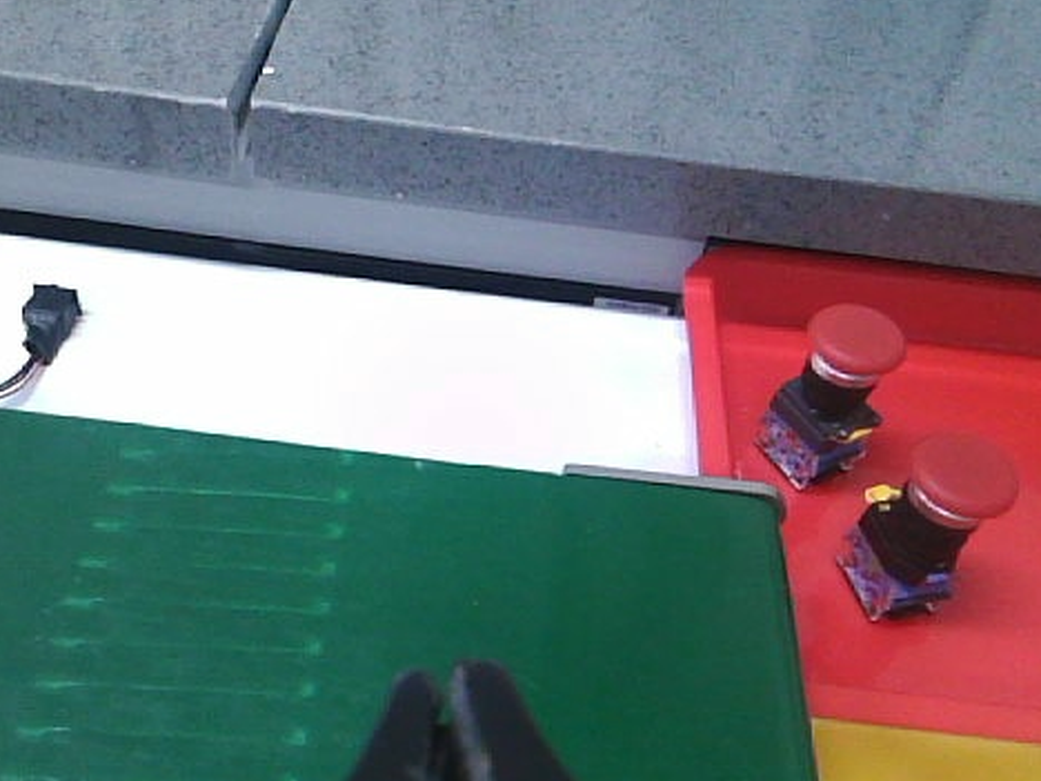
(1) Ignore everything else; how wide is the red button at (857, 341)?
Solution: approx. 4 cm
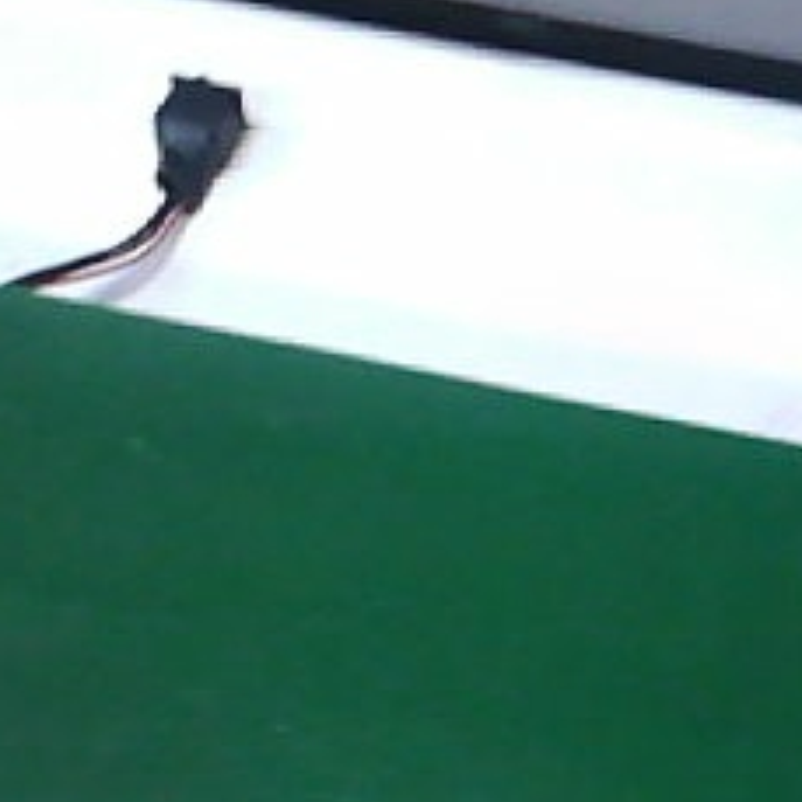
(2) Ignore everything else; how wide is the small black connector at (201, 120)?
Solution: approx. 2 cm
